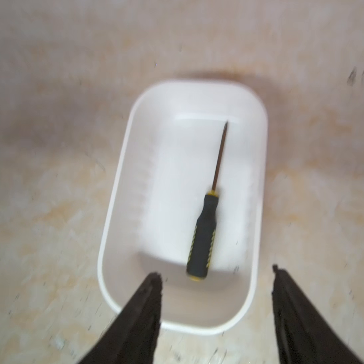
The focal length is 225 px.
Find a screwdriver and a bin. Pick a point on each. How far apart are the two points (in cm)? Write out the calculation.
Screwdriver: at (206, 228), depth ≈ 26.6 cm
Bin: at (117, 208), depth ≈ 25.4 cm
Difference across the image ≈ 10.4 cm
Depth difference = 26.6 - 25.4 = 1.2 cm
Distance = √(difference across the image² + depth difference²) = √(10.4² + 1.2²) = 10.5 cm
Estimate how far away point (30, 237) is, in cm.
32.8
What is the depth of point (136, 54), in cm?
38.4
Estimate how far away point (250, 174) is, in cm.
29.3
